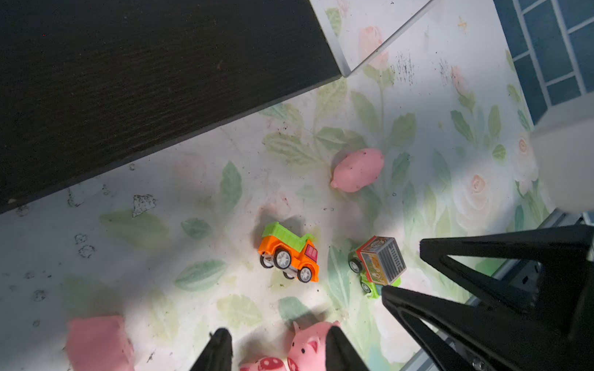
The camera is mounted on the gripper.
Between point (324, 315) and point (224, 109), which is at greater depth?
Answer: point (324, 315)
Estimate how far from the lens point (193, 235) is. Measure in m.
Answer: ~0.172 m
Estimate how far from the lens point (176, 282) is. Measure in m.
Answer: ~0.163 m
If you measured straight from point (193, 235) to point (60, 109) with a ruler, what would you get (m)?
Answer: ~0.107 m
